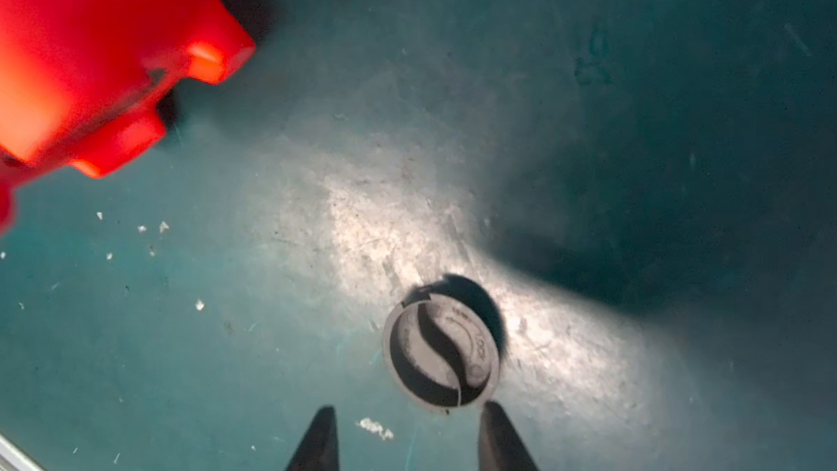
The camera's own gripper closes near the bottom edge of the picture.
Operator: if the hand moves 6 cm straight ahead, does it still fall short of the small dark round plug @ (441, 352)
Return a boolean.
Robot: False
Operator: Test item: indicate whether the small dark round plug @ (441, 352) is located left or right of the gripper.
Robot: Right.
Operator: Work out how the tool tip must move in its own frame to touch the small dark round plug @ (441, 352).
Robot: 1.3 cm right, then 2.4 cm down, then 4.5 cm forward.
